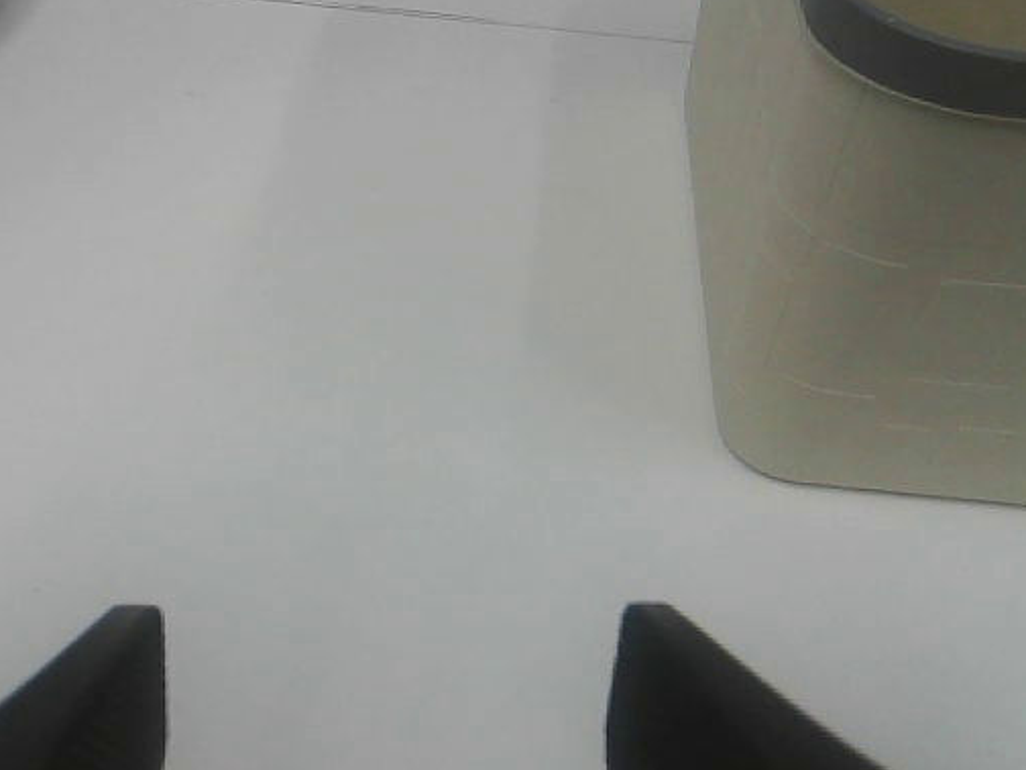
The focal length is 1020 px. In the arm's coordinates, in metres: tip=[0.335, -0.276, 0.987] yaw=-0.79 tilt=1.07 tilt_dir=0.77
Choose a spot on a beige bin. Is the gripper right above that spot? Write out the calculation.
Beige bin: at (864, 100)
Spot straight below the gripper: below the image
Error right in the image ≈ 0.144 m
Error up in the image ≈ 0.209 m
Image right, in the arm's axes = (cos(yaw), sin(yaw)) = (cos(-0.79), sin(-0.79)) = (0.704, -0.710)
Image up, in the arm's axes = (-sin(yaw), cos(yaw)) = (0.710, 0.704)
Move = error right × image right + error up × image up = 0.144 × (0.704, -0.710) + 0.209 × (0.710, 0.704) = (0.250, 0.045) m
Target = tip + move = (0.335, -0.276) + (0.250, 0.045) = (0.585, -0.231) m
Length of the move = √(0.250² + 0.045²) = 0.254 m
Lined up (within 0.02 m)? 0.254 ≥ 0.02, so no
